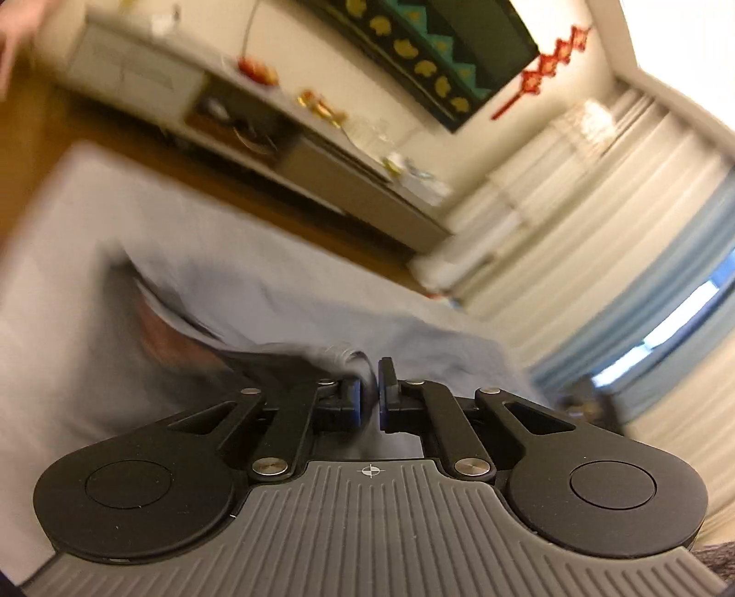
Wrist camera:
Which is nearer to us in this shot, the spot at <574, 141> or the spot at <114, 251>?
=> The spot at <114, 251>
camera to the spot at <227, 61> distance pls
=> 122 centimeters
Judge whether the spot at <583, 79> lies more than 100 centimeters away from the camera. (Y/N)
=> Y
Which is nearer in depth, the spot at <605, 218> or the spot at <377, 14>?
=> The spot at <377, 14>
Work out how far the spot at <150, 167> is from the camera's viewpoint.
=> 115 centimeters
